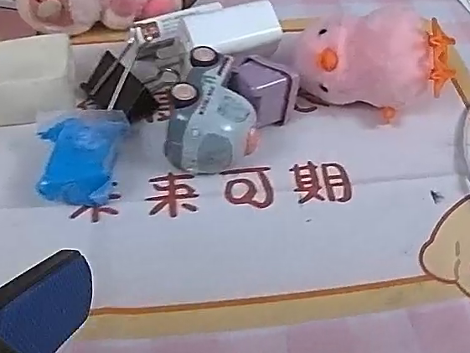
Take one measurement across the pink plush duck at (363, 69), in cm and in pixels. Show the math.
Physical size ≈ 4.9 cm
Endpoints: (352, 17), (371, 106)
Apparent size = √((371 - 352)² + (106 - 17)²) = 91 px
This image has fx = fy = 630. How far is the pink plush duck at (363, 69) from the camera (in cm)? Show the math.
Distance from the camera = focal length × physical size / apparent size = 630 × 4.9 / 91 = 33.9 cm
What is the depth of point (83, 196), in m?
0.28
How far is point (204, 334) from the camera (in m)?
0.24
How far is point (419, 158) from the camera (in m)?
0.33
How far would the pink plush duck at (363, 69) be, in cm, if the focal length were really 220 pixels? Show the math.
Distance from the camera = focal length × physical size / apparent size = 220 × 4.9 / 91 = 11.8 cm
